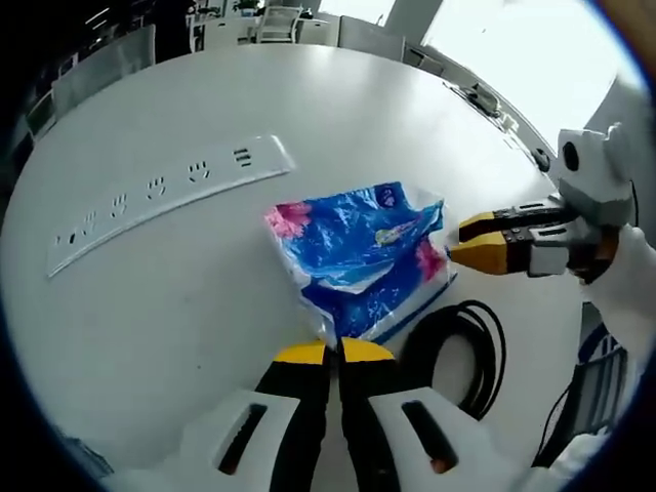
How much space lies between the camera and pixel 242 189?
15.6 cm

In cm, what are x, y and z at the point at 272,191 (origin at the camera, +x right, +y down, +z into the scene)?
(-5.0, -4.1, 16.3)

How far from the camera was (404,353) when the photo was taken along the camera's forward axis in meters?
0.130

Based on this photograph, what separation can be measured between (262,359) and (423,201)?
0.661 feet

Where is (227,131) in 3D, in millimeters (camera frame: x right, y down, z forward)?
(-112, -116, 183)

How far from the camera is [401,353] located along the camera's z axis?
13.0 centimetres

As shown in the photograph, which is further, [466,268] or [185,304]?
[466,268]

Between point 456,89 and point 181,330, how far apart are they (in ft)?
4.403

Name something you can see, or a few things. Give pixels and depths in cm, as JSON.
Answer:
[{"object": "tissue pack", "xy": [361, 259], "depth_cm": 13.9}]

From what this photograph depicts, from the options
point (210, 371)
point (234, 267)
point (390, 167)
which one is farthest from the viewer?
point (390, 167)

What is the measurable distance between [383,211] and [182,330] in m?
0.168

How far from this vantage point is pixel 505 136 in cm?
65.8

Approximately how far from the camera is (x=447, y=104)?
1.610 feet

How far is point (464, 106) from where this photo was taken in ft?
1.977

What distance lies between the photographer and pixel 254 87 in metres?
0.243

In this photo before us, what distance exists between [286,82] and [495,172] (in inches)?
17.03

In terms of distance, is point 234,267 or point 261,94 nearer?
point 234,267

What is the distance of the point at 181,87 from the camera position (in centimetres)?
21.4
